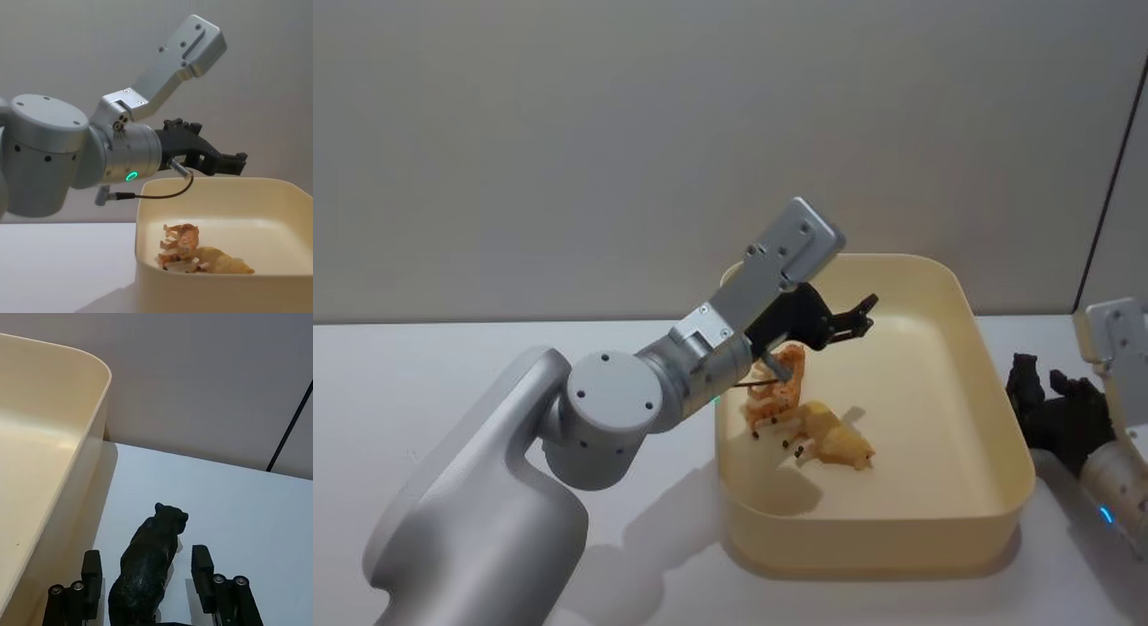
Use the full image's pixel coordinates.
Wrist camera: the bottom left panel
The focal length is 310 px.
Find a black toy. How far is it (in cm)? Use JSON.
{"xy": [147, 560], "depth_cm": 15.5}
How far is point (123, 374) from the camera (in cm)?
27.0
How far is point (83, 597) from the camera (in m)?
0.149
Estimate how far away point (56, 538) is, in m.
0.169
